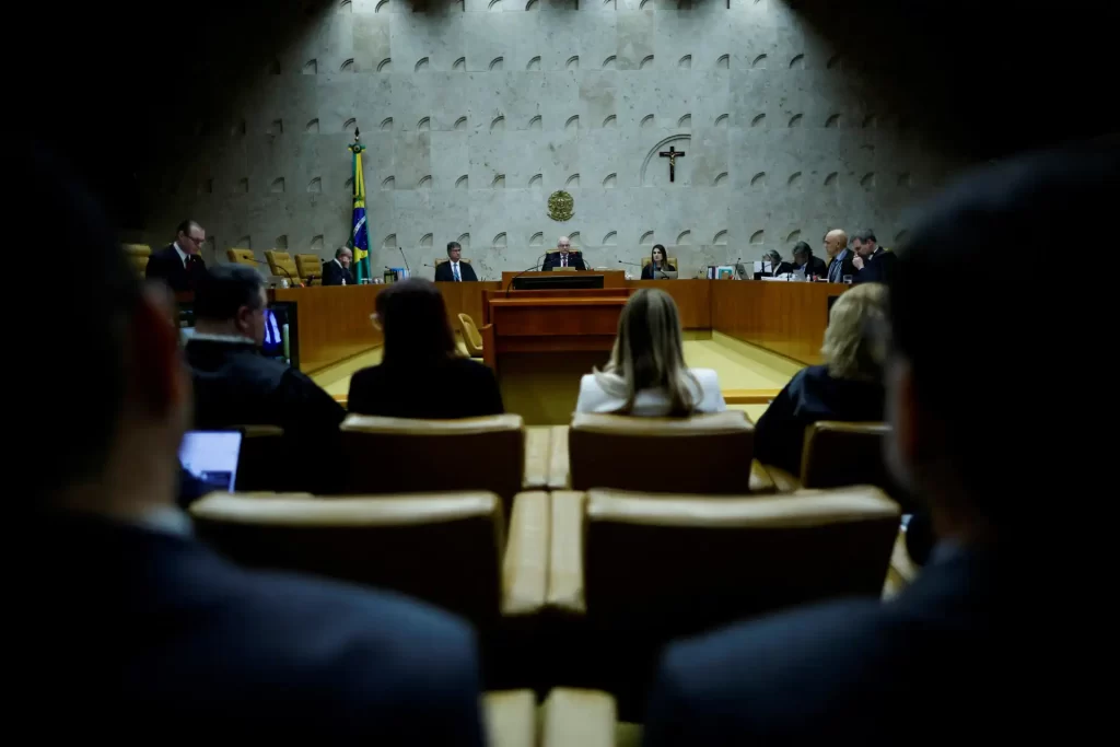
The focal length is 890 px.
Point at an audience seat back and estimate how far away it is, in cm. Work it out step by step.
Position in the image: (730, 553)
Edges: (584, 569), (895, 535)
Size in pixels = √((895 − 584)² + (569 − 535)²) = 313 px
Actual size ≈ 56.0 cm
Distance = focal length × actual size ÷ size in pixels = 890 × 56.0 ÷ 313 = 159.2 cm
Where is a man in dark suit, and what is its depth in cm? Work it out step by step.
Position in the image: (255, 374)
Edges: (199, 287), (331, 491)
Size in pixels = √((331 − 199)² + (491 − 287)²) = 243 px
Actual size ≈ 73.3 cm
Distance = focal length × actual size ÷ size in pixels = 890 × 73.3 ÷ 243 = 268.5 cm
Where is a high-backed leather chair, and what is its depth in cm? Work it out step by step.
Position in the image: (372, 541)
Edges: (193, 516), (500, 559)
Size in pixels = √((500 − 193)² + (559 − 516)²) = 310 px
Actual size ≈ 54.8 cm
Distance = focal length × actual size ÷ size in pixels = 890 × 54.8 ÷ 310 = 157.3 cm
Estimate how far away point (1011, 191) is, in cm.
91.1
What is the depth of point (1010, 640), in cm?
88.8
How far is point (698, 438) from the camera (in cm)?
222.2
